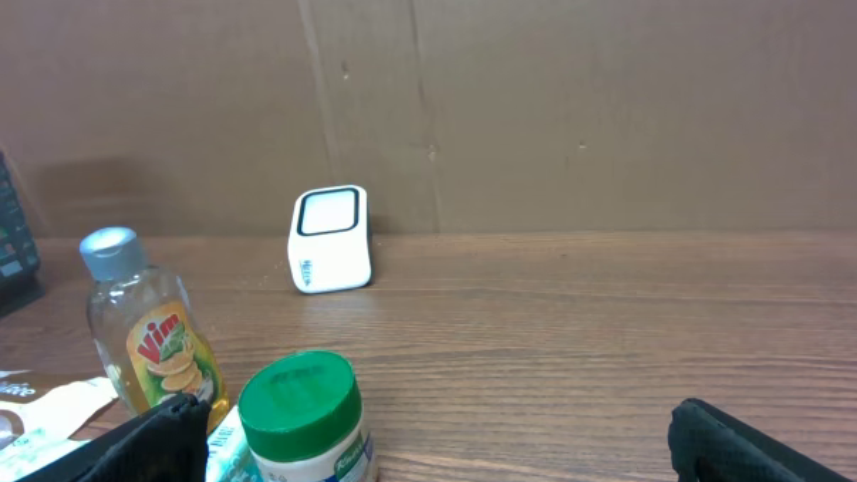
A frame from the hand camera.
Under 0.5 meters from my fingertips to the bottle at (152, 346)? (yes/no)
Yes.
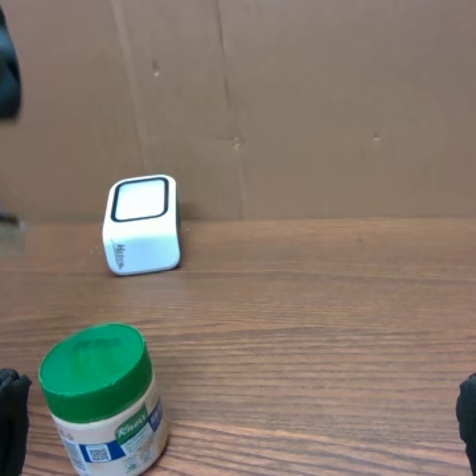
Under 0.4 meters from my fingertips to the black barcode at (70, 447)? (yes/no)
Yes.
